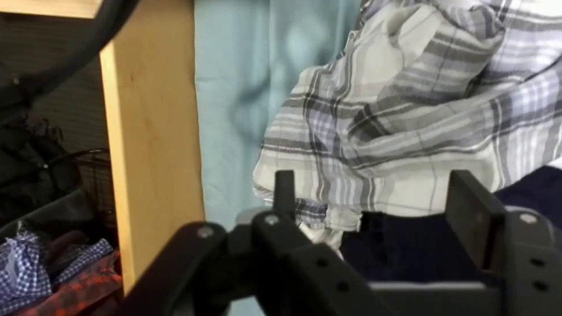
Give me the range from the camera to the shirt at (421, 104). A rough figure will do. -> 29 cm.
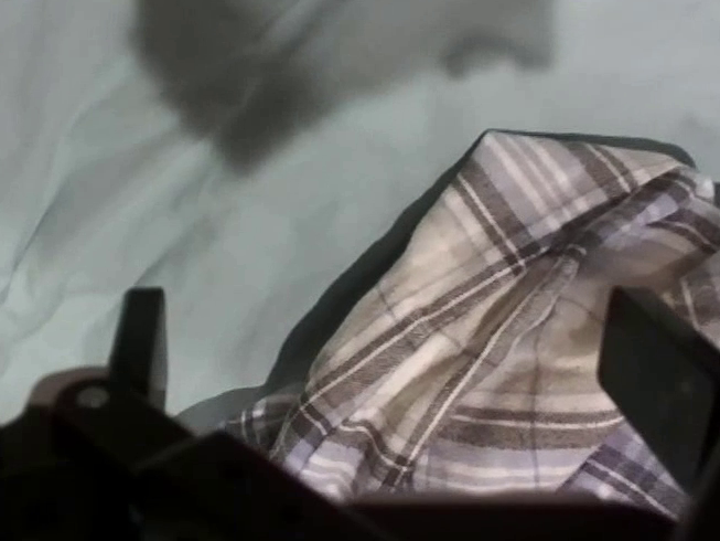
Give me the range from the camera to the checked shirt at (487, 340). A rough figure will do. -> 32 cm.
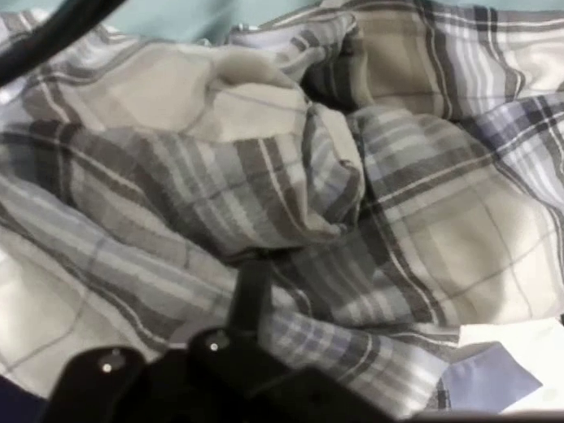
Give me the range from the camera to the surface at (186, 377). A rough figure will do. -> 11 cm.
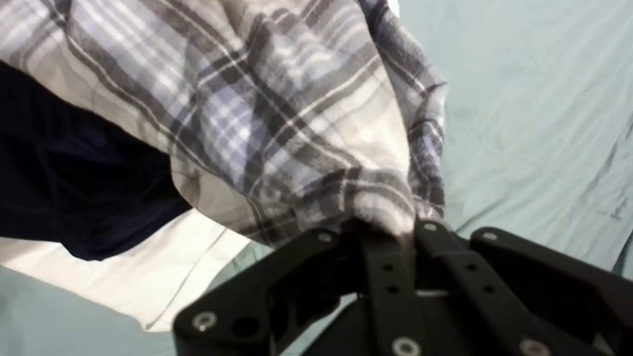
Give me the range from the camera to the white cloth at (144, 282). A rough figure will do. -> 43 cm.
